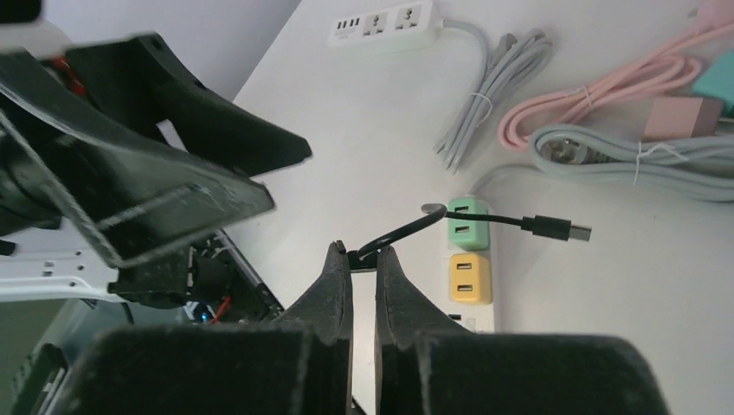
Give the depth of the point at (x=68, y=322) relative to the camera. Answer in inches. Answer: 28.7 inches
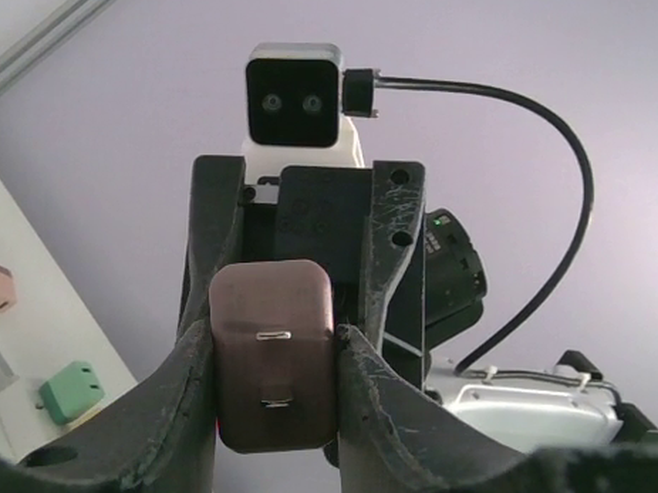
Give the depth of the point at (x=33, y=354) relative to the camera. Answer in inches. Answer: 24.3 inches
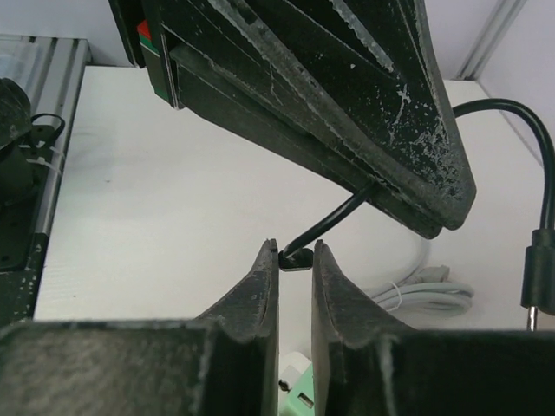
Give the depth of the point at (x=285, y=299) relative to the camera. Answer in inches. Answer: 3.6 inches
